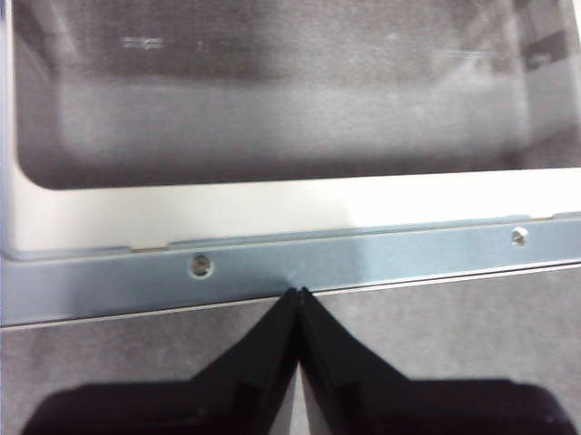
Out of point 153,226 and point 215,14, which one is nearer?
point 153,226

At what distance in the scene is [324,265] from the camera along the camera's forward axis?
5.57 inches

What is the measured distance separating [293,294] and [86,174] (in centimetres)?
10.6

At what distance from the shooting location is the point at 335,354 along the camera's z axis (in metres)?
0.088

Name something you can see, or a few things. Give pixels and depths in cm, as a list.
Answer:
- dropped oven door [273, 263]: 13.7 cm

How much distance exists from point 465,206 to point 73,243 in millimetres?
138

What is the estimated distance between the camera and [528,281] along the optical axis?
0.707 ft

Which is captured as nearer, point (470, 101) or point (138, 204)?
point (138, 204)

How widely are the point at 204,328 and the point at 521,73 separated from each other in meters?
0.214

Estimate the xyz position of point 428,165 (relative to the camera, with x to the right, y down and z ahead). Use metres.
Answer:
(0.066, -0.027, 0.209)

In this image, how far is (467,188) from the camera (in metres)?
0.162

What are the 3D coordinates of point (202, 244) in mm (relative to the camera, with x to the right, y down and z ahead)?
(-31, 8, 134)

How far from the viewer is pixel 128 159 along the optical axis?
0.175 metres

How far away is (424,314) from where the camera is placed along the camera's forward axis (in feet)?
0.654

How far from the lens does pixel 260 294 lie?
135 millimetres

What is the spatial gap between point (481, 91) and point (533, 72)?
3.7cm

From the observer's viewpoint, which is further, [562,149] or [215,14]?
[562,149]

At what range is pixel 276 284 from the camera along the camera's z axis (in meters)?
0.137
